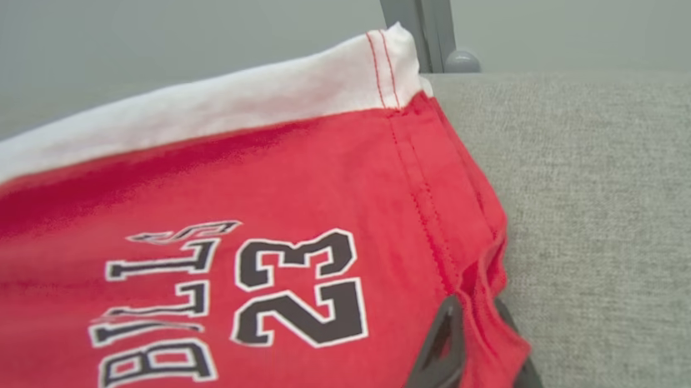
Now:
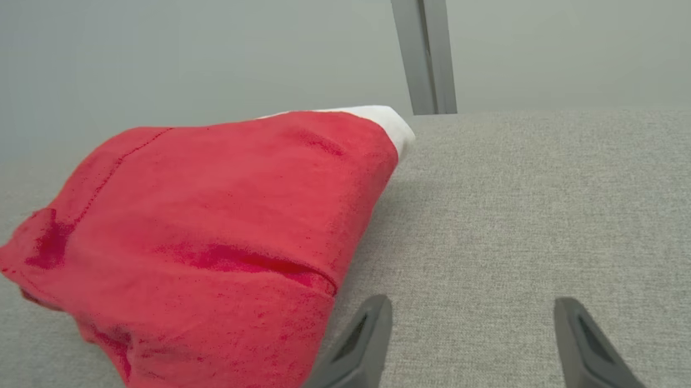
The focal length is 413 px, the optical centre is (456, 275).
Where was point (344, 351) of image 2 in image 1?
on the gripper
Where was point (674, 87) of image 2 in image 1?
out of view
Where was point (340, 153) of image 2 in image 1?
moved
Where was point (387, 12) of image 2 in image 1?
out of view
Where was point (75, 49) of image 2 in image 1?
out of view
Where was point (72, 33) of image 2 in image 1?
out of view
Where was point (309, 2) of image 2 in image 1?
out of view
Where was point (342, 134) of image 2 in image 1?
moved
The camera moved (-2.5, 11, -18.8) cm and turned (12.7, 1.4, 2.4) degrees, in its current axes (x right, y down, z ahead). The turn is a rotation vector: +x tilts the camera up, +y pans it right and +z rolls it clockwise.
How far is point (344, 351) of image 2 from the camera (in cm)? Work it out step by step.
Match in image 1: it moves with the camera, so can't triangulate
Depth by eye ≈ 8.9 cm
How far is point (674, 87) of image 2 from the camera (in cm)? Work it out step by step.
Match in image 1: out of view, so can't triangulate
Depth by eye ≈ 60.7 cm
